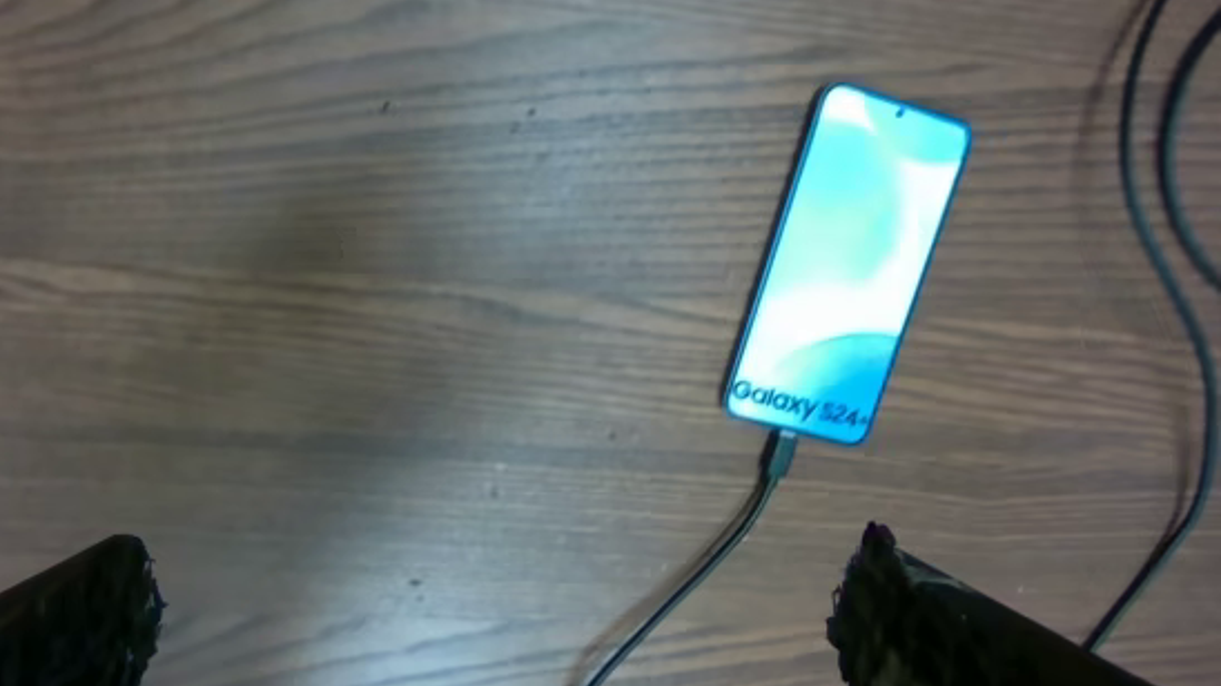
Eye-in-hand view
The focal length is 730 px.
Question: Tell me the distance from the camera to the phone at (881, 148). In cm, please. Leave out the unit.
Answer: 32.4

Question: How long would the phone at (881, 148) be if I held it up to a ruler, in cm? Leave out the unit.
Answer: 15.5

